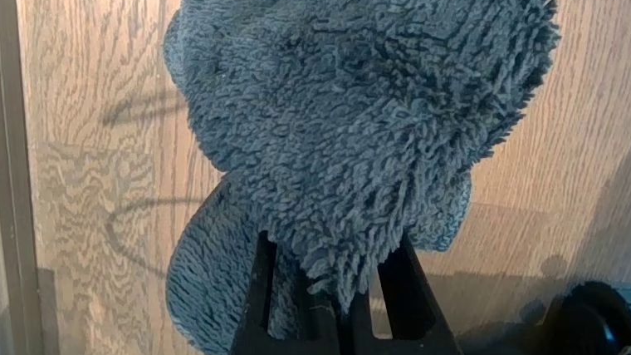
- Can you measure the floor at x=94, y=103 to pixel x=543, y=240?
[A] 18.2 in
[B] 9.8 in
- A
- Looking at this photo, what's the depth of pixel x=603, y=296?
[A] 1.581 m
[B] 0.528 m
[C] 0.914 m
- B
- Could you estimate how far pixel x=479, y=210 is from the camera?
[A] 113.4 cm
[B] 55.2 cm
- B
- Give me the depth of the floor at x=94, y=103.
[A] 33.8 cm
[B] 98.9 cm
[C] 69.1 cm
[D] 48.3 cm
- D
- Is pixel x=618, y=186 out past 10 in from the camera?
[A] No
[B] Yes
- B
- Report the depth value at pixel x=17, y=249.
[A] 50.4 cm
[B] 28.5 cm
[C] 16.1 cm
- A
